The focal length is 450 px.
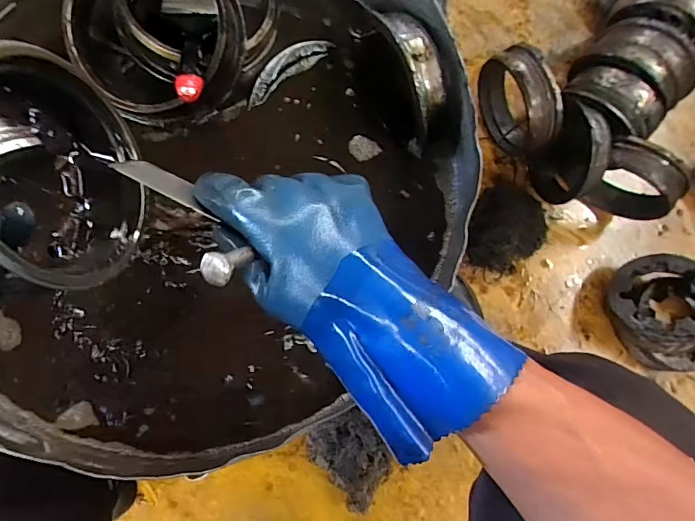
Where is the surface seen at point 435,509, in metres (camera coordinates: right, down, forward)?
(0.147, 0.418, 0.766)

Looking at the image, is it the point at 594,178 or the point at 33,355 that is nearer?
the point at 33,355

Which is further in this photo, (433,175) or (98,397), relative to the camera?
(433,175)

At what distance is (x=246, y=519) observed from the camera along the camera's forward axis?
73.7 cm

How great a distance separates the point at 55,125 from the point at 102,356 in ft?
0.711

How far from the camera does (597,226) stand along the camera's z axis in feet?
2.960

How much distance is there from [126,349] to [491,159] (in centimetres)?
71.2

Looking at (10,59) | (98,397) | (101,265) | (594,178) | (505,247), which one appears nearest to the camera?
(10,59)

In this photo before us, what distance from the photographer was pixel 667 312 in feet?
2.827

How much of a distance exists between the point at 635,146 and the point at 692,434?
542 mm

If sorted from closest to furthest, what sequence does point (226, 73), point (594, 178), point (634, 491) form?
point (634, 491) < point (226, 73) < point (594, 178)

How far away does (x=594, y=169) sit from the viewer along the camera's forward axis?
0.727 meters

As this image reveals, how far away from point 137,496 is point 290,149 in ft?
2.037

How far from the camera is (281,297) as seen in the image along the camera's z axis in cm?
26.4

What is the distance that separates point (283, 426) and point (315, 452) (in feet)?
1.163

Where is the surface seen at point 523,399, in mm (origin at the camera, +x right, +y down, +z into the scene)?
(93, 74, 244)

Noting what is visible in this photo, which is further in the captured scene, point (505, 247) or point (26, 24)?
point (505, 247)

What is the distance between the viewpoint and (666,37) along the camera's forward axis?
30.86 inches

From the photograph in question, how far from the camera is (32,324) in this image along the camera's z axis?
1.422 ft

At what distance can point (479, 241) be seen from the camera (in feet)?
2.729

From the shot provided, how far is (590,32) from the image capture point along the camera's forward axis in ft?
3.034

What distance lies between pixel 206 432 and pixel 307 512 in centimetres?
41.2

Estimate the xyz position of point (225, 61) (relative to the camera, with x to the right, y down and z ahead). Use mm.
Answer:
(-127, -207, 469)
